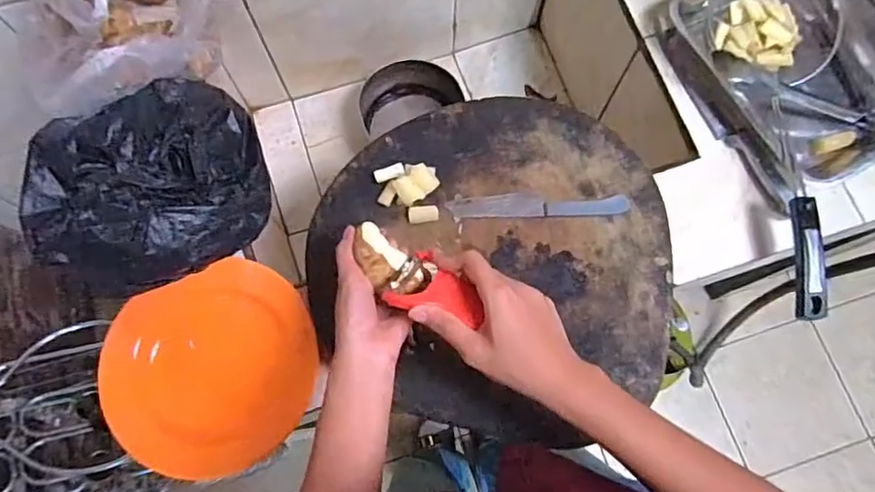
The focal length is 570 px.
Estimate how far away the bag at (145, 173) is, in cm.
58.1
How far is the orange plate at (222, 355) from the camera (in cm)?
58.6
